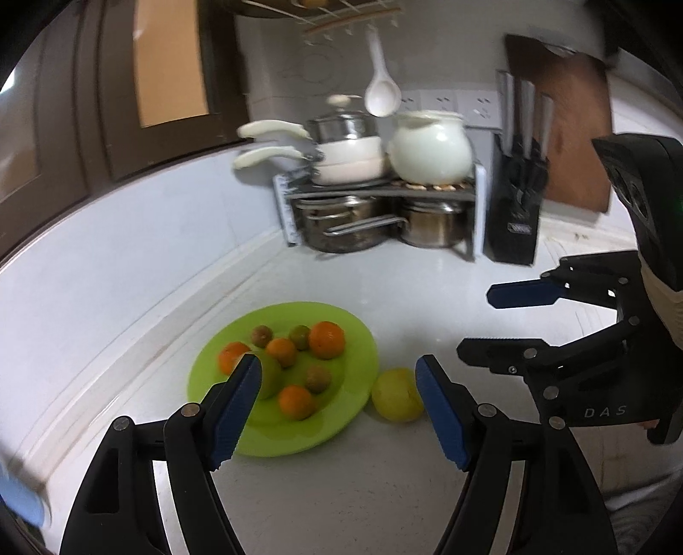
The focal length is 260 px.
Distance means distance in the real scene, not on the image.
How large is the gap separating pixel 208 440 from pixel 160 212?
0.382 meters

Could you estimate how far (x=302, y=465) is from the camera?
0.617 ft

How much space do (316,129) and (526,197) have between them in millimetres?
402

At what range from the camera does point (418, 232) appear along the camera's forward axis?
483 mm

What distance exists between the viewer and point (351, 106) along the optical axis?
0.441 metres

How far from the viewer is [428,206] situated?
1.463 ft

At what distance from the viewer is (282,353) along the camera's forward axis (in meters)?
0.272

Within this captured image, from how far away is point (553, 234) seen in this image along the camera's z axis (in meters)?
0.463

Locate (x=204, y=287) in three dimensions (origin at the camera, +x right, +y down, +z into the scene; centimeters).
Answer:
(-22.9, -0.4, 40.4)

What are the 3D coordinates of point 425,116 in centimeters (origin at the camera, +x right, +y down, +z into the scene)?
(13.1, -26.3, 31.8)

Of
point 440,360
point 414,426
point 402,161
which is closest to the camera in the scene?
point 414,426

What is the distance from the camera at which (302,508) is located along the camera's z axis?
153 mm

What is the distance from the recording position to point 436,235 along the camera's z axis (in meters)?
0.473

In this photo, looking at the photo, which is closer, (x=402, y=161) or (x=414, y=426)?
(x=414, y=426)

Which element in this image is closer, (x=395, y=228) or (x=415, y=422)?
(x=415, y=422)

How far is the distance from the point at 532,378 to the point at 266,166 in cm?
56.7

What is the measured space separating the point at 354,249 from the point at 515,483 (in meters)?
0.467

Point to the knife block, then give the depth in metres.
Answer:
(517,209), 0.356 metres
